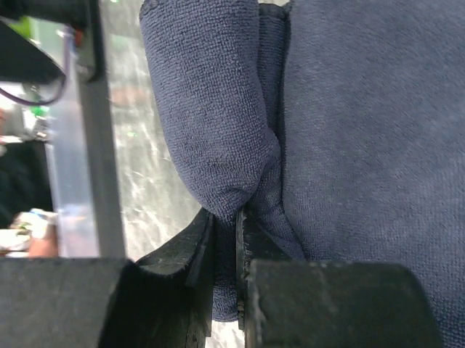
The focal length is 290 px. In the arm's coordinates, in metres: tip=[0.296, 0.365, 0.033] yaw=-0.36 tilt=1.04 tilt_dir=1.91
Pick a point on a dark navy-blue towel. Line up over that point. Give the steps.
Dark navy-blue towel: at (346, 163)
Spot straight below the gripper: (255, 201)
Error right in the picture ≈ 0.055 m
Error up in the picture ≈ 0.026 m
Picture right, in the arm's axes = (cos(yaw), sin(yaw)) = (cos(-0.36), sin(-0.36)) = (0.936, -0.352)
Picture up, in the arm's axes = (-sin(yaw), cos(yaw)) = (0.352, 0.936)
Move = error right × picture right + error up × picture up = 0.055 × (0.936, -0.352) + 0.026 × (0.352, 0.936) = (0.061, 0.005) m
Target = tip + move = (0.296, 0.365) + (0.061, 0.005) = (0.357, 0.370) m
Distance to move = √(0.061² + 0.005²) = 0.061 m
Already lined up (within 0.02 m)? 0.061 ≥ 0.02, so no
